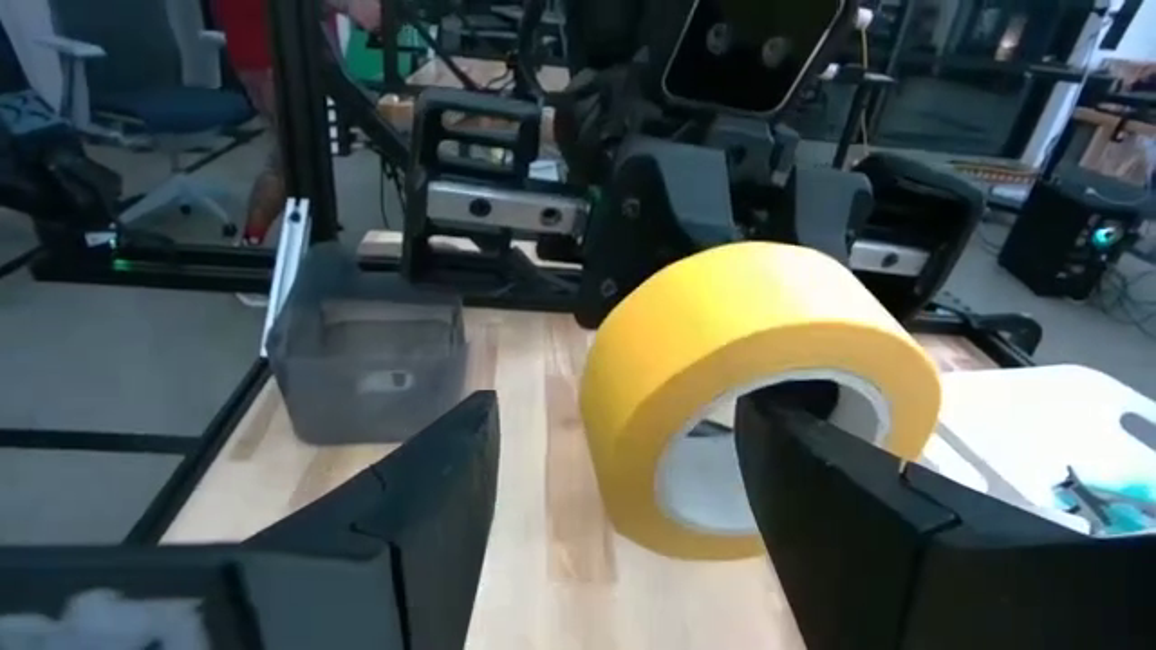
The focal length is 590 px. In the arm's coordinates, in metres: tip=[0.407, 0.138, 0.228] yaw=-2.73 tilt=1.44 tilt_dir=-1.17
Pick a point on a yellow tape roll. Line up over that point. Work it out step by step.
Yellow tape roll: pixel (752, 316)
Where the gripper would land: (632, 420)
Error right in the image ≈ 0.016 m
Error up in the image ≈ -0.007 m, after correcting for the viewing angle (in raw pixels, the point is above the landing spot)
Image right, in the arm's axes = (cos(yaw), sin(yaw)) = (cos(-2.73), sin(-2.73)) = (-0.916, -0.400)
Image up, in the arm's axes = (-sin(yaw), cos(yaw)) = (0.400, -0.916)
Move = error right × image right + error up × image up = 0.016 × (-0.916, -0.400) + (-0.007) × (0.400, -0.916) = (-0.017, 0.000) m
Goal = tip + move = (0.407, 0.138) + (-0.017, 0.000) = (0.390, 0.138) m
Length of the move = √((-0.017)² + 0.000²) = 0.017 m
Lined up before moving (within 0.02 m)? 0.017 < 0.02, so yes
